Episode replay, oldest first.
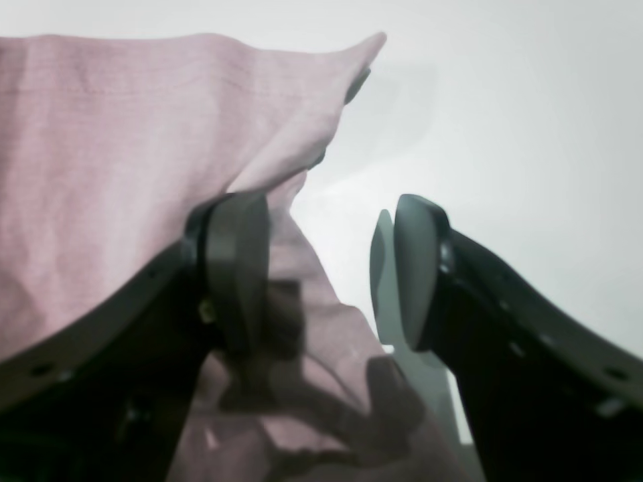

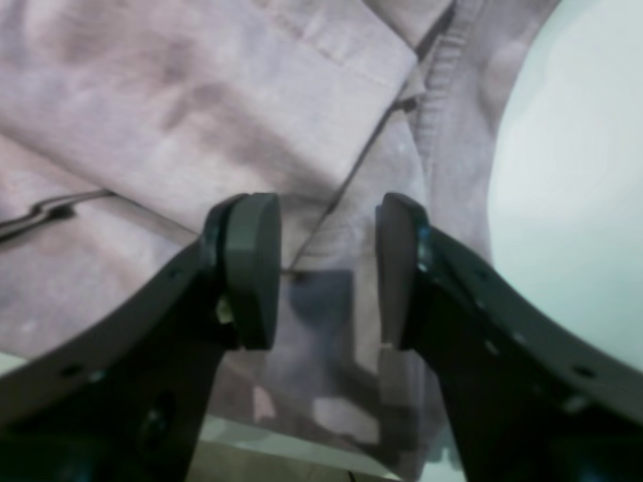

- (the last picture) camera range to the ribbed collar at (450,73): 0.120 meters.
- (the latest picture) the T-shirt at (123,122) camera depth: 0.133 meters.
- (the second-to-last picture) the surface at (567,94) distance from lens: 0.133 meters.
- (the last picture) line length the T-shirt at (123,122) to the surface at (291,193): 0.064 meters.
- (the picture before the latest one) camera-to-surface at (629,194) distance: 0.130 meters.
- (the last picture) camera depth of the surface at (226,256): 0.083 meters.
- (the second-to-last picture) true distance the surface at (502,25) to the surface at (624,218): 0.087 meters.
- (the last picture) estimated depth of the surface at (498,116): 0.127 meters.
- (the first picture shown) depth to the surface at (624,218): 0.129 meters.
